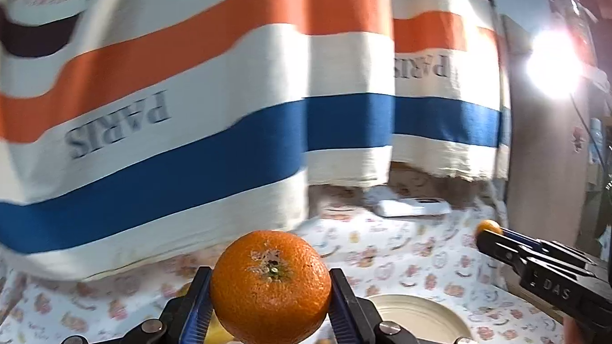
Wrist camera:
the large orange @ (269, 280) span across: 0.047 m
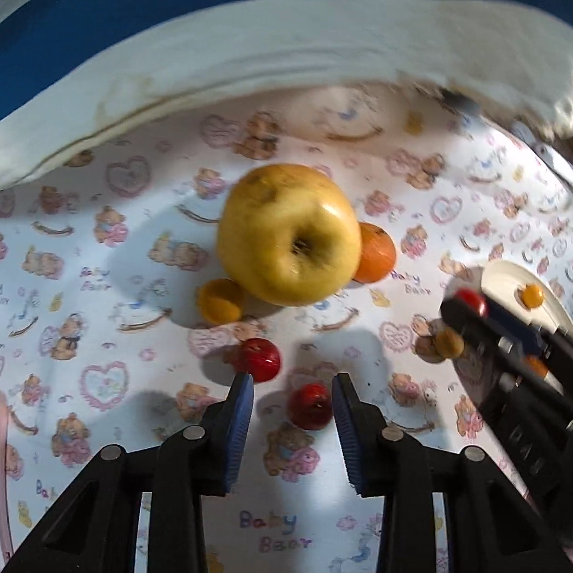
the big yellow apple span across: 0.079 m
